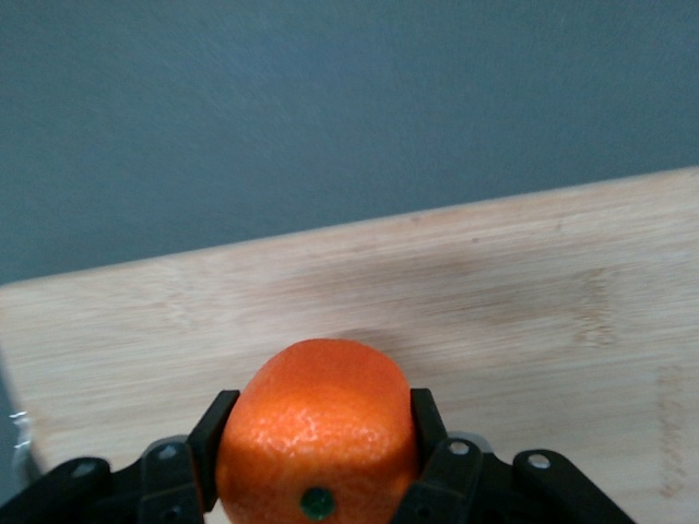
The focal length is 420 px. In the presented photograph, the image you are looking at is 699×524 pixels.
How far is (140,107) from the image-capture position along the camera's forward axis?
0.187m

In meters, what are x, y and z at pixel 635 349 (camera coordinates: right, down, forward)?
(0.126, 0.037, 0.188)

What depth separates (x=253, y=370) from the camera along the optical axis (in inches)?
7.67

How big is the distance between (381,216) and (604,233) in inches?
3.75

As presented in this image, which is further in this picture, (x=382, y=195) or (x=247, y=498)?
(x=382, y=195)

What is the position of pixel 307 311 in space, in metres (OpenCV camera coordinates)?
(-0.020, 0.020, 0.189)

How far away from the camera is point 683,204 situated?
17.5 cm

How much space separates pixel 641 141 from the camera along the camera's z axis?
0.183 m

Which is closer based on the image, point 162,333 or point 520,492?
point 520,492

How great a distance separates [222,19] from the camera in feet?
0.589

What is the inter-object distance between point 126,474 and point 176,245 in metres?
0.112

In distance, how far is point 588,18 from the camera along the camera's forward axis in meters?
0.175

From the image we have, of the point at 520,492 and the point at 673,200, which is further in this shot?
the point at 673,200

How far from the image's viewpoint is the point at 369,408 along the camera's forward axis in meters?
0.119

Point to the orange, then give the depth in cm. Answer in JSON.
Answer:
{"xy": [317, 420], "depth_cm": 11.4}

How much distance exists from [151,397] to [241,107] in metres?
0.141

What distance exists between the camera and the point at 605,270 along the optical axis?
0.594 ft

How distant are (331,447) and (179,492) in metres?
0.038
